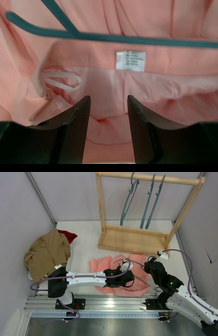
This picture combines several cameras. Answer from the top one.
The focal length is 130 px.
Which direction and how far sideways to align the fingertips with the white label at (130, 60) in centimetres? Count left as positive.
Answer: -3.7
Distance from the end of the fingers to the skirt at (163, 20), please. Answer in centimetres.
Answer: 14.4
